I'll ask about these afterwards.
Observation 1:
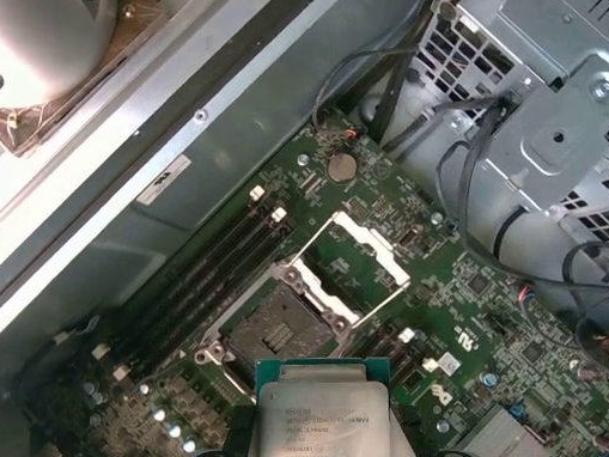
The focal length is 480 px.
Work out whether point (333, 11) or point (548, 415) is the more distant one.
point (548, 415)

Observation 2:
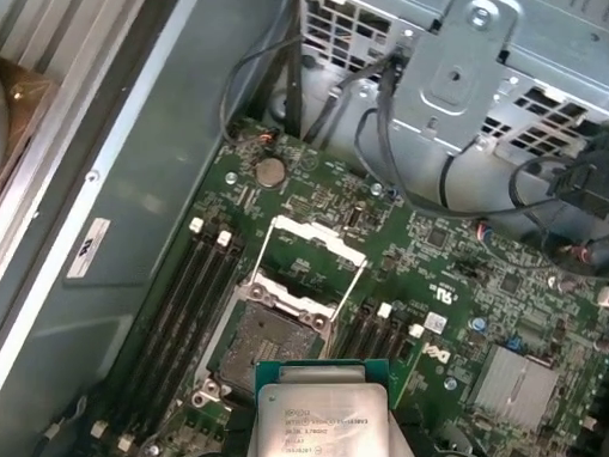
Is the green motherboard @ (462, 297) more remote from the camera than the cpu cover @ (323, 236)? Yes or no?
yes

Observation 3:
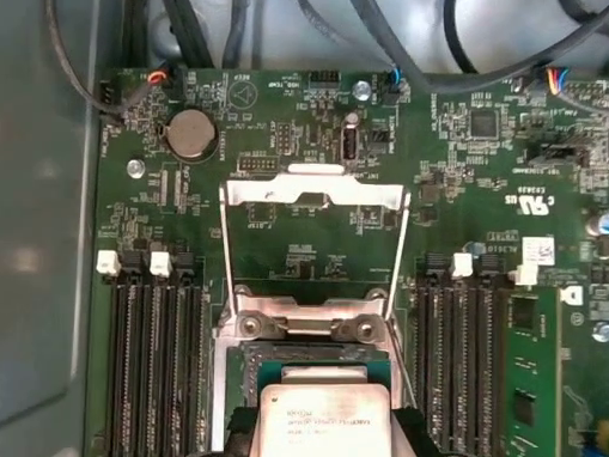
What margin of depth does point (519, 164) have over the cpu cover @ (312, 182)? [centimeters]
about 4.9 centimeters

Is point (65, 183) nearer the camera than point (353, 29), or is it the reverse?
point (65, 183)

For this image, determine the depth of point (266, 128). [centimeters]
about 20.1 centimeters

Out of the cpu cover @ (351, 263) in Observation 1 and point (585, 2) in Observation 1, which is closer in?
point (585, 2) in Observation 1

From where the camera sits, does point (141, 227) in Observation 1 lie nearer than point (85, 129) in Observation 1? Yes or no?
yes

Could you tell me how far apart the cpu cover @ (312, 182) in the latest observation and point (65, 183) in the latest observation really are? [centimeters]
about 9.8 centimeters

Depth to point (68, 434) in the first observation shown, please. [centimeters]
about 31.2 centimeters

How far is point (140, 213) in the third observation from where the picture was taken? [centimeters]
about 19.8 centimeters

